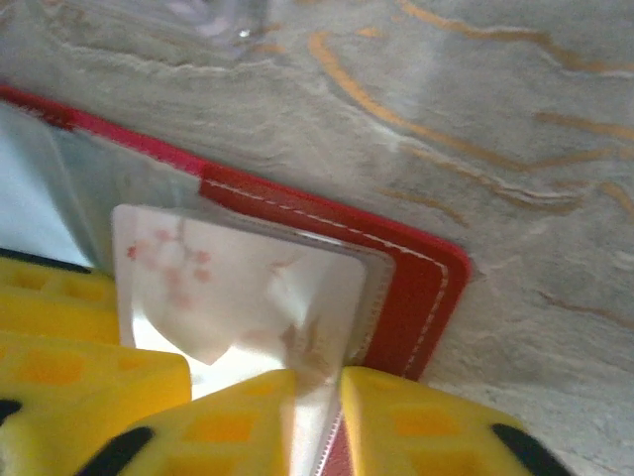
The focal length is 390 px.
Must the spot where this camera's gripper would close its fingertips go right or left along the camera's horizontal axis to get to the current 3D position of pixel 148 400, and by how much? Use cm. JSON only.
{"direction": "left", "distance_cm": 3.6}

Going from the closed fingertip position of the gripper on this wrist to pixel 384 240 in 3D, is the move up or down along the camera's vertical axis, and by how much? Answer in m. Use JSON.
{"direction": "up", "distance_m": 0.035}

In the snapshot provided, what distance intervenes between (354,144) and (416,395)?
0.161ft

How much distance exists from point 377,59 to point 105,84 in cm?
6.6

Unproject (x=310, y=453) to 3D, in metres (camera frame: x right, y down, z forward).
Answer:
(-0.002, 0.056, 0.099)

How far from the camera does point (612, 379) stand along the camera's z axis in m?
0.070

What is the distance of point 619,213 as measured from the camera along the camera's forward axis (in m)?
0.060

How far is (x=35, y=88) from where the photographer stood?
10.0 centimetres

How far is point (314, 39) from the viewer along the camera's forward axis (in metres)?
0.068

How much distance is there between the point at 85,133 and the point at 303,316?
72 mm

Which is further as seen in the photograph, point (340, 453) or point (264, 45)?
point (340, 453)

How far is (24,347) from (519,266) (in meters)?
0.094

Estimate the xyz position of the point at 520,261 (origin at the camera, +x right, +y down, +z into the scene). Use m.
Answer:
(0.036, 0.004, 0.069)

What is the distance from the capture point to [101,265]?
4.26 inches

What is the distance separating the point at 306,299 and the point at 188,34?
0.059 metres

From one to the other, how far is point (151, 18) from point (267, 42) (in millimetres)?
28

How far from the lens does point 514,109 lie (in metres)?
0.060

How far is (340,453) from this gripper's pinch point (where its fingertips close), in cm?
2.1

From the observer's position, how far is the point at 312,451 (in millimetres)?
99

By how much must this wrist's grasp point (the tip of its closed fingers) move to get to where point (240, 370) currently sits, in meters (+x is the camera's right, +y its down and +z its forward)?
(-0.020, -0.003, 0.001)

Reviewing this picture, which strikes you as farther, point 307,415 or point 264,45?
point 307,415

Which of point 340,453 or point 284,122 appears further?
point 340,453

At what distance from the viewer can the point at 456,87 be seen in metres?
0.062

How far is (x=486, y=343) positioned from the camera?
0.255 ft

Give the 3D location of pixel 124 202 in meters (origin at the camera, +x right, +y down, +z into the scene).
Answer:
(-0.050, -0.009, 0.099)
